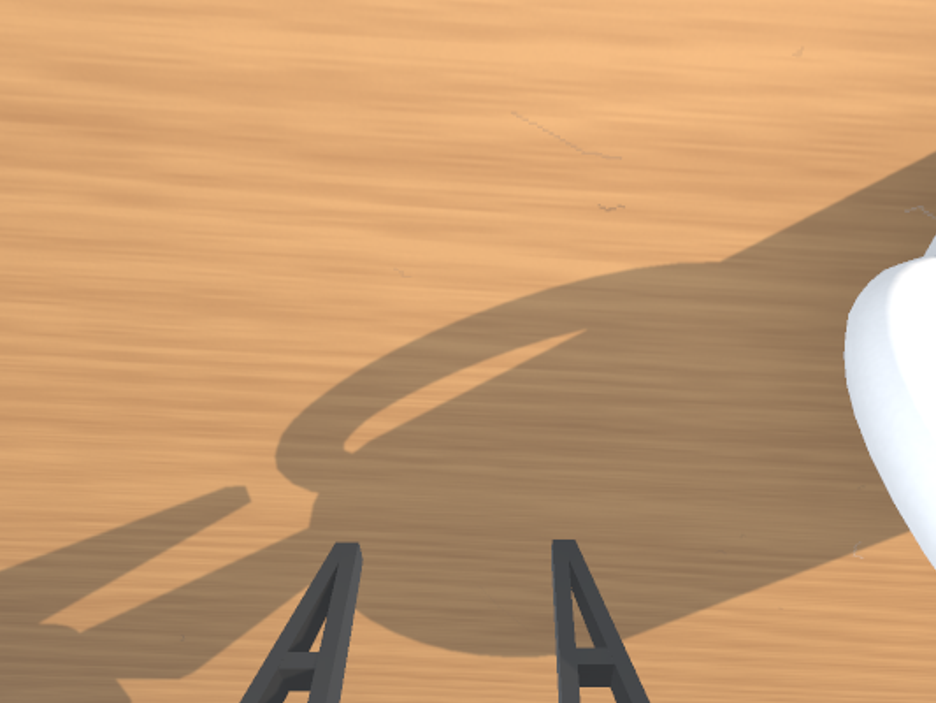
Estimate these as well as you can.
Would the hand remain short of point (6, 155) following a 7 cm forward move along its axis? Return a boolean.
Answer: False
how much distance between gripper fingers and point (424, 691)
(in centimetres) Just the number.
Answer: 12.5
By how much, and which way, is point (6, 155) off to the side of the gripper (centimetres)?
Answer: left: 6.9
